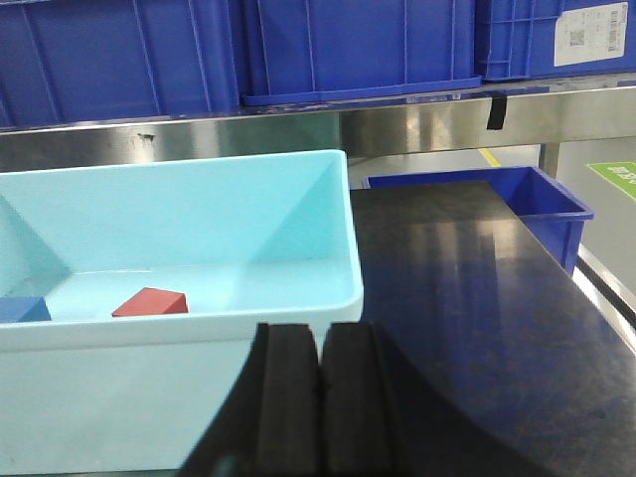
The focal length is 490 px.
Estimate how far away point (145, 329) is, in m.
0.213
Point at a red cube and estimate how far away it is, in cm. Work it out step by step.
Position in the image: (152, 301)
Endpoints: (123, 303), (186, 299)
Size in the image = √((186 − 123)² + (303 − 299)²) = 63 px
True size ≈ 4.2 cm
Distance = focal length × true size / size in the image = 490 × 4.2 / 63 = 32.7 cm
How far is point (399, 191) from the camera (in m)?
0.605
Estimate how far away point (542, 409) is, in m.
0.280
